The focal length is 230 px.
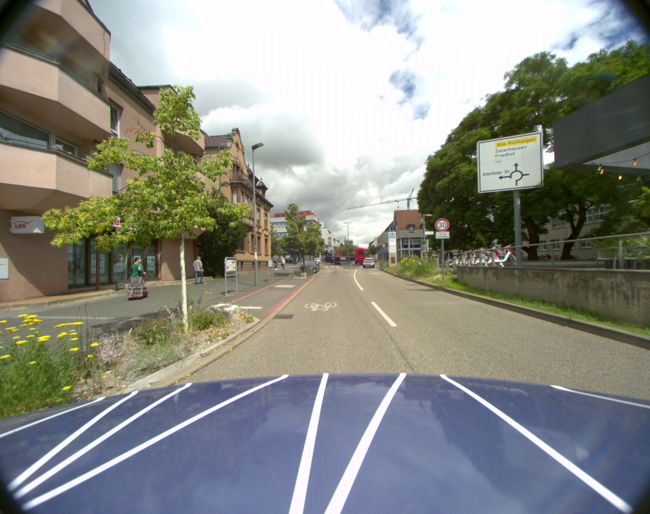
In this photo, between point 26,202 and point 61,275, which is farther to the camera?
point 61,275

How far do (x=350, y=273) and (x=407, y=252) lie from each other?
49.7m

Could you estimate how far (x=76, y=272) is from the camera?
9.37 m

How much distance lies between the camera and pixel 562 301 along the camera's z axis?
550cm

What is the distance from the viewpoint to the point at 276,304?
8.56m

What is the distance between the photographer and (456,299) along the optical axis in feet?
26.8

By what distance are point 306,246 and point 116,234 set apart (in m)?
17.0

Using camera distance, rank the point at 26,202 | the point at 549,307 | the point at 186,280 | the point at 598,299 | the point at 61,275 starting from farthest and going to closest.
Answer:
1. the point at 186,280
2. the point at 61,275
3. the point at 26,202
4. the point at 549,307
5. the point at 598,299

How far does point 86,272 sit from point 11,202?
393 centimetres

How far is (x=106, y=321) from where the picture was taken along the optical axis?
6069 millimetres

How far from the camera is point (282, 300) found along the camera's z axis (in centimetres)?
931

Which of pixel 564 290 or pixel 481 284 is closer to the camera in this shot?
pixel 564 290

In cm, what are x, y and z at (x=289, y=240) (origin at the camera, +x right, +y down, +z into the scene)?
(-319, -165, 1993)

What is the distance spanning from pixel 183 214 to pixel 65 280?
848 centimetres

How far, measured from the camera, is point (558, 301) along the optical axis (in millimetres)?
5593

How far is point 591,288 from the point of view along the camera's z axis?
4860mm

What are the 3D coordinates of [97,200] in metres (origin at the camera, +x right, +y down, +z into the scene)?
(-8.24, -2.13, 8.24)

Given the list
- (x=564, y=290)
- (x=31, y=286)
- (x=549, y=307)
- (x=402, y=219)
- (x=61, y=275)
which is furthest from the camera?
(x=402, y=219)

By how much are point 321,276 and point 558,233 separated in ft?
123

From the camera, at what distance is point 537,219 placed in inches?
631

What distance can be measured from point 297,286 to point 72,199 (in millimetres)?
9792

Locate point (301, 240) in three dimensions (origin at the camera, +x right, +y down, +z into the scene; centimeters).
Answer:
(-218, -167, 2024)

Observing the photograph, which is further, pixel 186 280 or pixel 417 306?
pixel 186 280
